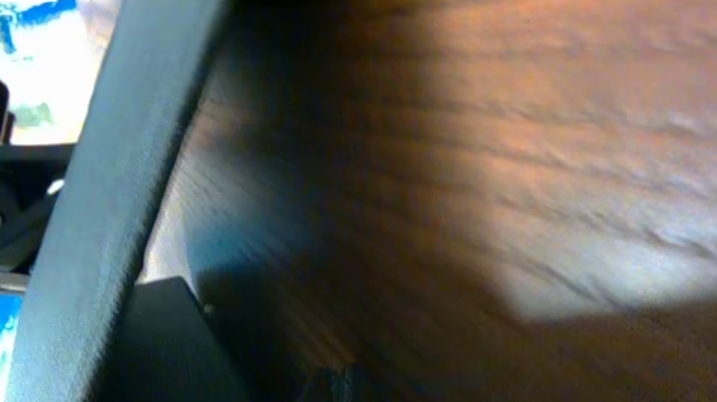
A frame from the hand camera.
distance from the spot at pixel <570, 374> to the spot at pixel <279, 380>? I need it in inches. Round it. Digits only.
5
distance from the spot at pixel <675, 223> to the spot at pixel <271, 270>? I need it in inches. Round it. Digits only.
4
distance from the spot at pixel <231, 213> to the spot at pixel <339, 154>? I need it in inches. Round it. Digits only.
3
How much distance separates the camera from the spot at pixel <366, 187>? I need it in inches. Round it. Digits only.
3
